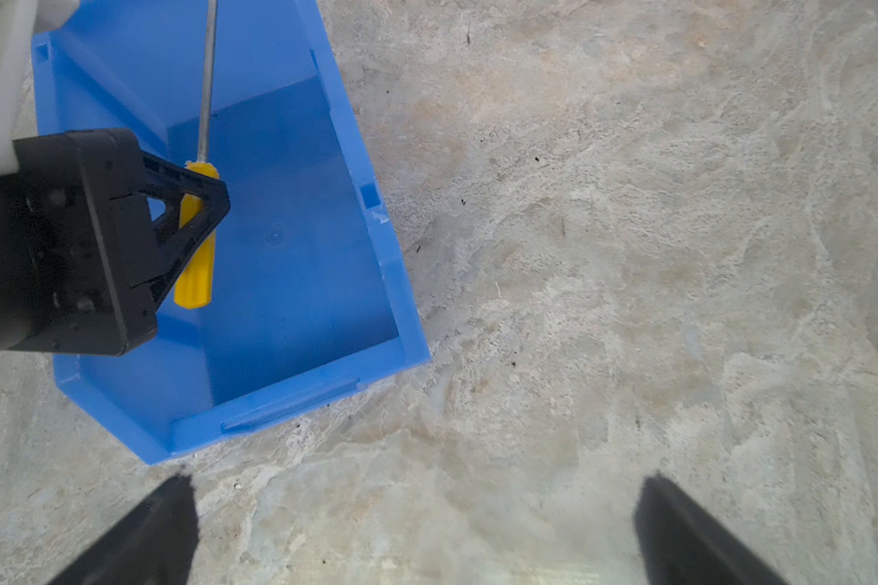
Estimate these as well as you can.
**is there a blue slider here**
nope

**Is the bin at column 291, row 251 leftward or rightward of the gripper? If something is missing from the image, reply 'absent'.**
left

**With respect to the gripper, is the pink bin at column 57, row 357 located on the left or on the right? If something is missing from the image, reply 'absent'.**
absent

